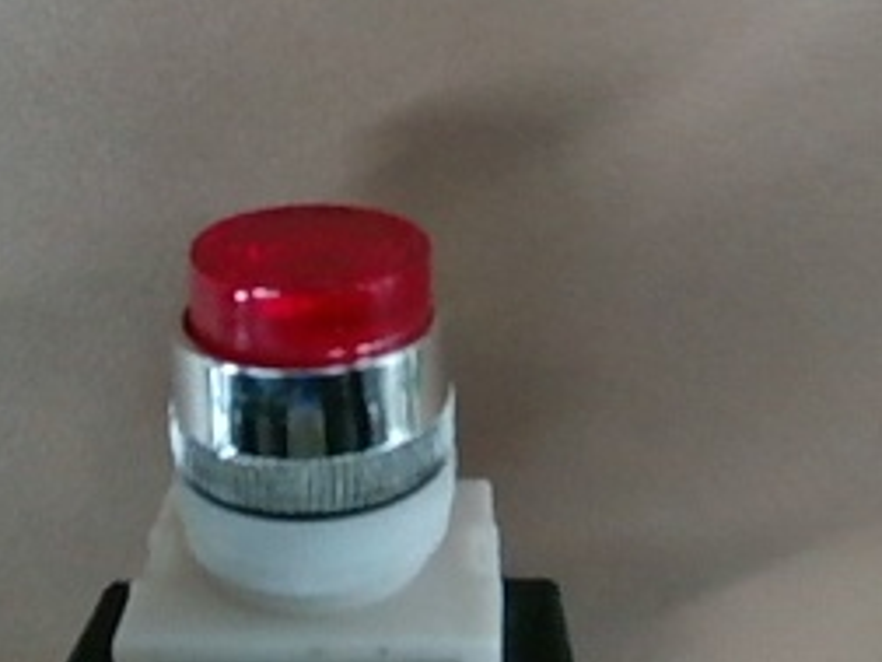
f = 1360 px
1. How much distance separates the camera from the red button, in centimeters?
The depth is 12.8cm.
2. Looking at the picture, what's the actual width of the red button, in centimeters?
I'd estimate 2.4cm.
